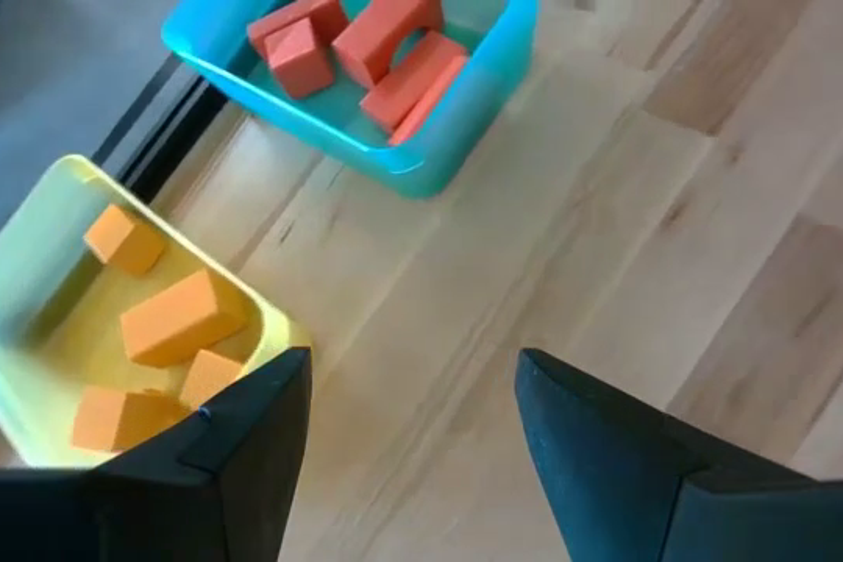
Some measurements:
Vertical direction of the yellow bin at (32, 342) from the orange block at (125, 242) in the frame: down
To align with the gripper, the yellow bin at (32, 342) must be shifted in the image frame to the right.
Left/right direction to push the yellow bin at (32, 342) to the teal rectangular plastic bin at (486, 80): right.
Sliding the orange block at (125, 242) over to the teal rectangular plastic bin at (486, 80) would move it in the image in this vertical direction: up.
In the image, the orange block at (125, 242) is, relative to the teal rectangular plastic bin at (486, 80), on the left.
